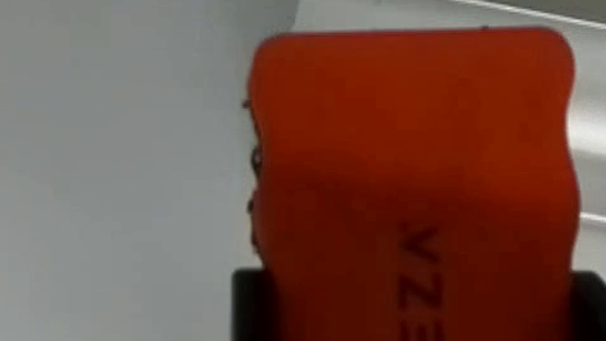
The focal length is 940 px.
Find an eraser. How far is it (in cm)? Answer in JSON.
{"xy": [419, 196], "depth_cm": 15.9}
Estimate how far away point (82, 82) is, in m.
0.32
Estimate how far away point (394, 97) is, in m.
0.16
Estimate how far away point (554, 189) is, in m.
0.16
